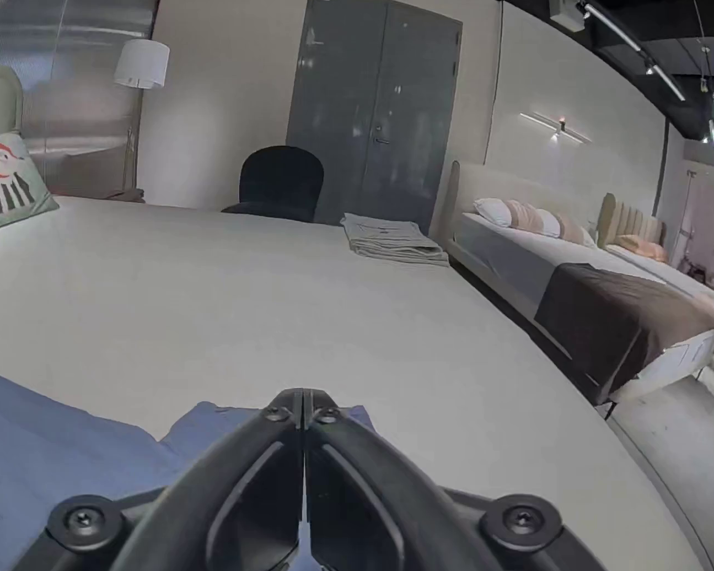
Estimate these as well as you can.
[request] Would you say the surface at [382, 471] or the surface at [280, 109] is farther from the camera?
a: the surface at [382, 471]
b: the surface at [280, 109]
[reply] b
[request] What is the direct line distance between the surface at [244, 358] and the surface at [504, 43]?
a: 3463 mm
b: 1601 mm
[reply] a
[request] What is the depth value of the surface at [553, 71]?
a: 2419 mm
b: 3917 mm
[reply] a
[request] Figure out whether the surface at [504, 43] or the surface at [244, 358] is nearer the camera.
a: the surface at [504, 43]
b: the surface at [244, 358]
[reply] b
